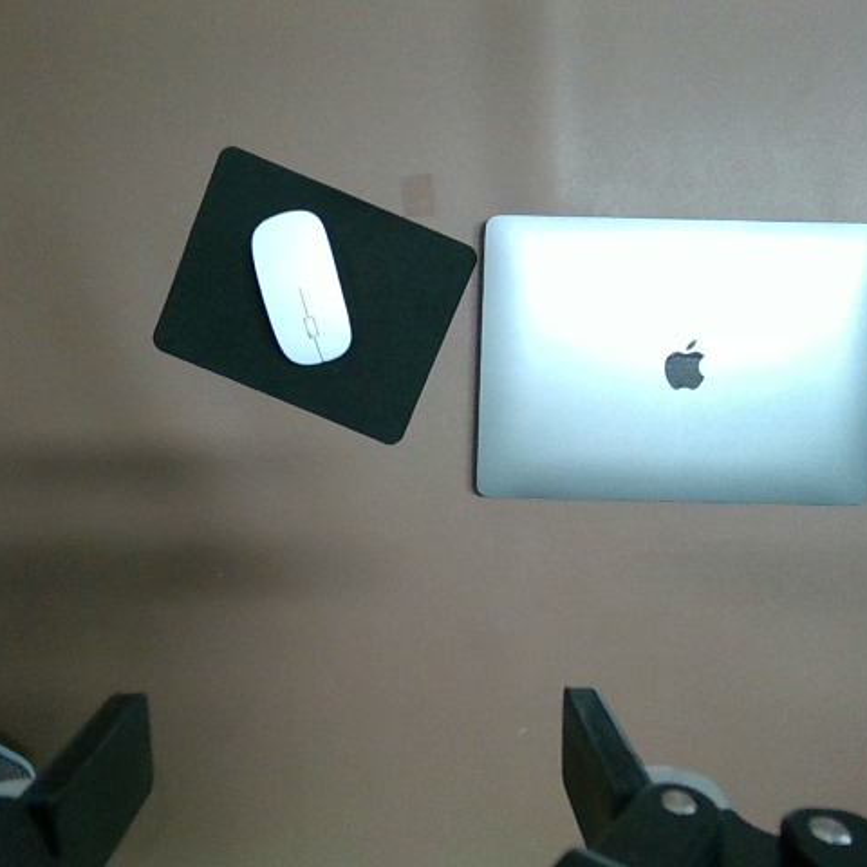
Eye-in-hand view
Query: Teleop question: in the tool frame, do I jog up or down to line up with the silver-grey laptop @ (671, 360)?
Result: Up
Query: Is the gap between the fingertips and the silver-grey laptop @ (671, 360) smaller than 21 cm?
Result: No
